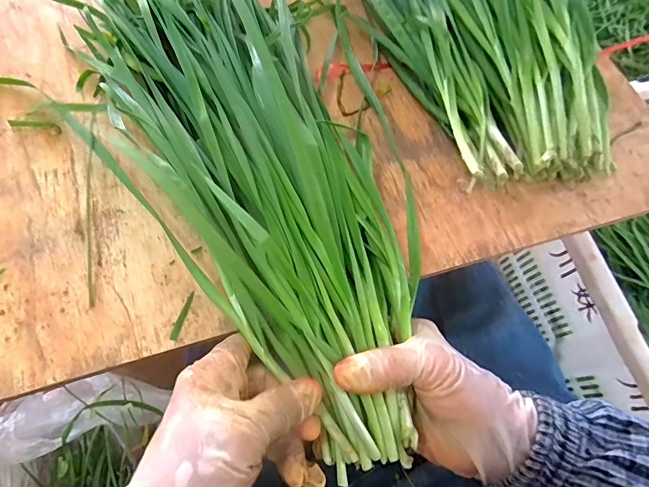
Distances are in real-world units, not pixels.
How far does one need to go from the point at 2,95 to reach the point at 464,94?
38.9 centimetres

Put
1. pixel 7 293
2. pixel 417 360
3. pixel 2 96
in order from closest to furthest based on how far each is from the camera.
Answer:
pixel 417 360
pixel 7 293
pixel 2 96

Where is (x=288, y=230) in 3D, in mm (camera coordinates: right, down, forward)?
(-24, -7, 250)

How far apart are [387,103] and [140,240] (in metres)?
0.248

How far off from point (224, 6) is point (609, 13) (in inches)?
52.06

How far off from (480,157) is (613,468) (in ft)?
0.712

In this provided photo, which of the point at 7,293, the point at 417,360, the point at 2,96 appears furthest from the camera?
the point at 2,96

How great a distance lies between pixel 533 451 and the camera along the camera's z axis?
23.1 centimetres

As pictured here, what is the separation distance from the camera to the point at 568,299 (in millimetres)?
602

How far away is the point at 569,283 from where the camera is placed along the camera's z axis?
59.3 cm

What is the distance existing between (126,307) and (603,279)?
519 mm

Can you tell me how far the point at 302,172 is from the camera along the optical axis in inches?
10.67

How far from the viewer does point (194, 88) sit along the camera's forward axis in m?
0.285

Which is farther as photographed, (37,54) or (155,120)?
(37,54)

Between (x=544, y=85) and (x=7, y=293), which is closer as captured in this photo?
(x=7, y=293)

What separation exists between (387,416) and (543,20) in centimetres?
31.3

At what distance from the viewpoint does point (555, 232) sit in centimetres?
35.9

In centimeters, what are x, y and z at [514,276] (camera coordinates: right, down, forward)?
(29.2, 5.4, 69.3)

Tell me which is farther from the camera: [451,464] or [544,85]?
[544,85]

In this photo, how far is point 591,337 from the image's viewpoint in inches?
22.60

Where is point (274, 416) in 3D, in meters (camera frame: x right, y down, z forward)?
(-0.026, 0.085, 0.197)

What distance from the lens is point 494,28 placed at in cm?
35.8

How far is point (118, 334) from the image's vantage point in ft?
0.869
